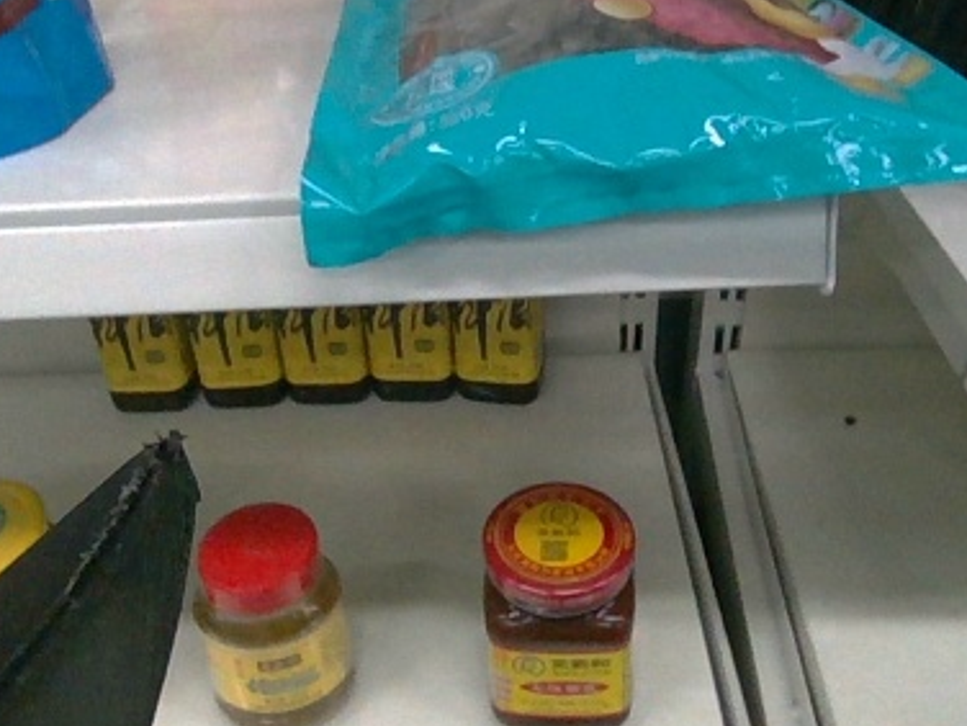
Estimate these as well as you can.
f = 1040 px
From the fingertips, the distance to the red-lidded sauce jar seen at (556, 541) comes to 39 centimetres.
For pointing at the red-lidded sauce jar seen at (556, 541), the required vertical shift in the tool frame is down.
